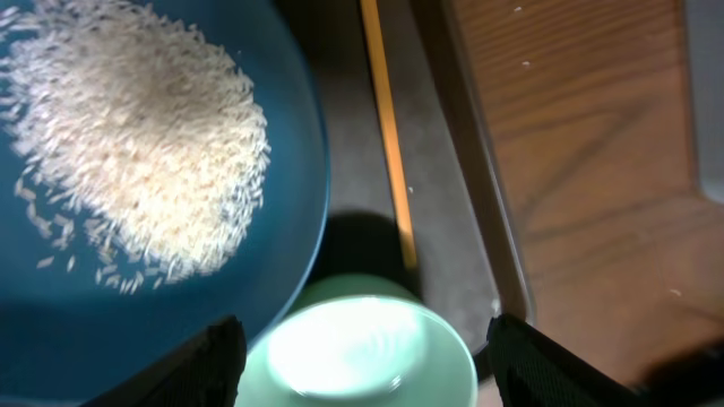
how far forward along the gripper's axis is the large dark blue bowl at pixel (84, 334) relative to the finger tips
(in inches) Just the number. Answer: 2.4
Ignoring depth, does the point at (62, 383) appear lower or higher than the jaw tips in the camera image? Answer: Lower
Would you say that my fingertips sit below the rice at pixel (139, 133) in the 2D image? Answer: Yes
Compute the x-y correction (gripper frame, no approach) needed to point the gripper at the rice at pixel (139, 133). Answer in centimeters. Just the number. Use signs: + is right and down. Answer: [-10.3, -2.8]
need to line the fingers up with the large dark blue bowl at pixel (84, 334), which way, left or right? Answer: left
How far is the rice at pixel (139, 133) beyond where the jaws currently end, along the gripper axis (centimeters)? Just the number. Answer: 9.3
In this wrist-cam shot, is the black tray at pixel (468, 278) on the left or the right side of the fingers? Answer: right
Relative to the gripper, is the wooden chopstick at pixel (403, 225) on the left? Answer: No
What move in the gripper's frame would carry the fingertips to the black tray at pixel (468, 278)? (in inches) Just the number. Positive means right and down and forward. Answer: [2.5, 2.5, 4.2]
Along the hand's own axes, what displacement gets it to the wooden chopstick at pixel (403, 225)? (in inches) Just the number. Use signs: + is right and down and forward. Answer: [0.8, 1.1, 4.1]
